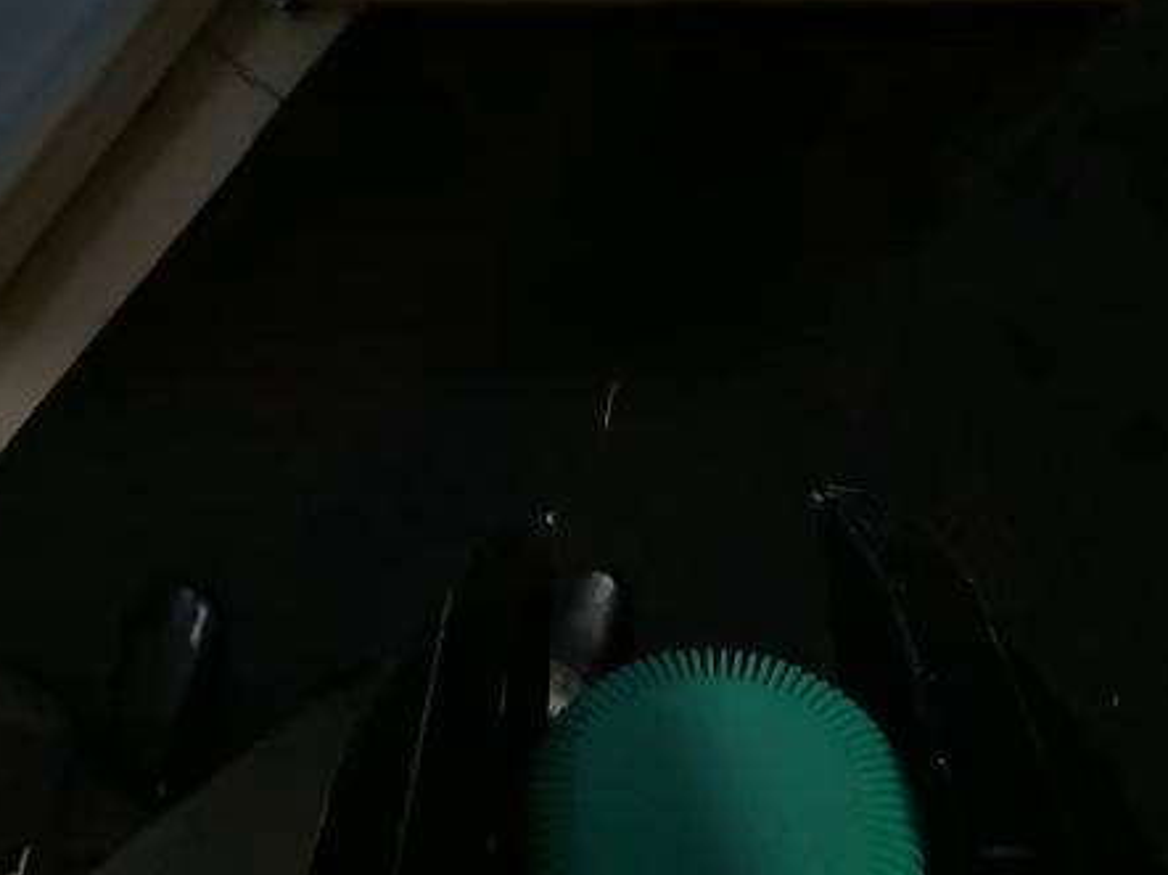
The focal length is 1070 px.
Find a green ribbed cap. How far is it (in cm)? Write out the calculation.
Location: (725, 844)
Opposite edges: (532, 826), (915, 826)
Apparent size = 915 - 532 = 383 px
Physical size ~ 2.6 cm
Distance from the camera = focal length * physical size / apparent size = 1070 * 2.6 / 383 = 7.3 cm
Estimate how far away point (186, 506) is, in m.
0.653
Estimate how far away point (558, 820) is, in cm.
7.2
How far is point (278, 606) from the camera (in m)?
0.630
